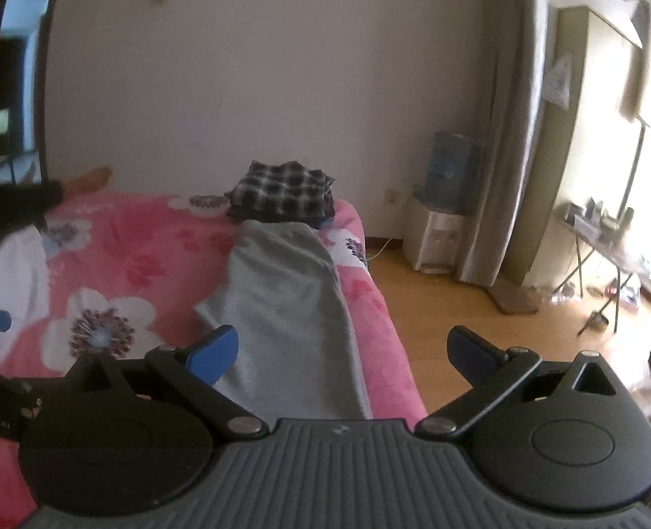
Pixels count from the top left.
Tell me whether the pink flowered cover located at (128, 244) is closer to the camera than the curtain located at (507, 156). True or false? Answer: True.
